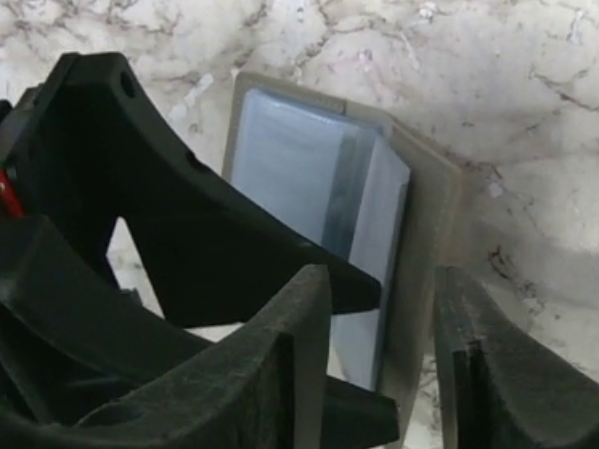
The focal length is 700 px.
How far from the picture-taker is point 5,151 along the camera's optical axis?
0.176 metres

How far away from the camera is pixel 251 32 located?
315mm

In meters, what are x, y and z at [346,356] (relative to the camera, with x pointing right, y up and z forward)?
(0.020, -0.054, 0.288)

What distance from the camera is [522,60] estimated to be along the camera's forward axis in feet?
0.793

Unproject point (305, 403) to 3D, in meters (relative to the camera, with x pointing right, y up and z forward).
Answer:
(0.001, -0.027, 0.106)

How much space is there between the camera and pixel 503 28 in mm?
243

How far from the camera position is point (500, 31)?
0.245m

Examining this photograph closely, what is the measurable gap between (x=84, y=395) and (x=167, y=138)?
0.082 metres

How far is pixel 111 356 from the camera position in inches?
6.27

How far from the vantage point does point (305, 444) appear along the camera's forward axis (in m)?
0.107

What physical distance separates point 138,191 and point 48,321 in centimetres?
7.7

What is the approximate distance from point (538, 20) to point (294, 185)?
121 mm

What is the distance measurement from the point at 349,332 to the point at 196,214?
9.4 cm

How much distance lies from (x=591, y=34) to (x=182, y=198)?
0.147 m

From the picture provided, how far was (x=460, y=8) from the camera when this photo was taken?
0.829 ft

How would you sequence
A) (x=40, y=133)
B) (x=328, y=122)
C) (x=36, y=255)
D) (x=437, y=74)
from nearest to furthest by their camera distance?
(x=36, y=255)
(x=40, y=133)
(x=437, y=74)
(x=328, y=122)

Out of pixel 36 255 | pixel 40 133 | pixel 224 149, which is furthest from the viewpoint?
pixel 224 149

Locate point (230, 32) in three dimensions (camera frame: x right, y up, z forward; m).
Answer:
(-0.030, 0.088, 0.323)

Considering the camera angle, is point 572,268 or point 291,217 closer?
point 572,268

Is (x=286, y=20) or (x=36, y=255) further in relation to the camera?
(x=286, y=20)

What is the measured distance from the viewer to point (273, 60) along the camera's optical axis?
310 mm

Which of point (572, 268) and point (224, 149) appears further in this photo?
point (224, 149)

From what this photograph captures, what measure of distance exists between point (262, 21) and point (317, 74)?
1.46 inches
